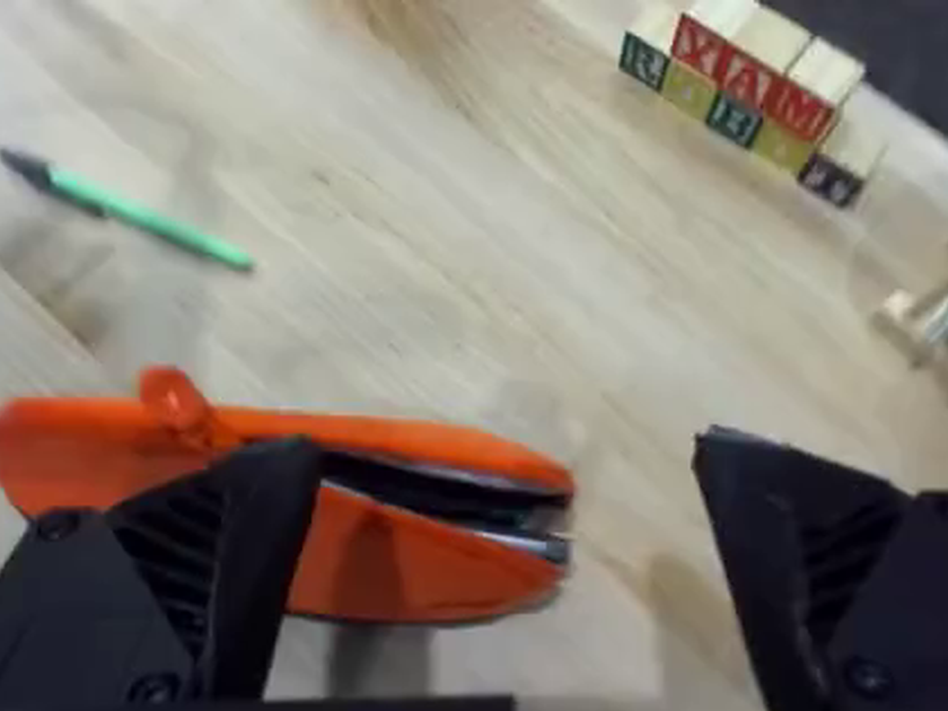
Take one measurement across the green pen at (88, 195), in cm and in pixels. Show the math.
Real span ≈ 14.4 cm
Endpoints: (0, 157), (250, 267)
Apparent span = √((250 - 0)² + (267 - 157)²) = 273 px
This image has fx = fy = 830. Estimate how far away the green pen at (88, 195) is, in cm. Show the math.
Distance from the camera = focal length × real span / apparent span = 830 × 14.4 / 273 = 43.8 cm
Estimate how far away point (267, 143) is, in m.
0.445
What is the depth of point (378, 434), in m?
0.298
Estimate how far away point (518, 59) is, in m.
0.472
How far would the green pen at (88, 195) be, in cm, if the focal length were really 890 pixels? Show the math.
Distance from the camera = focal length × real span / apparent span = 890 × 14.4 / 273 = 46.9 cm
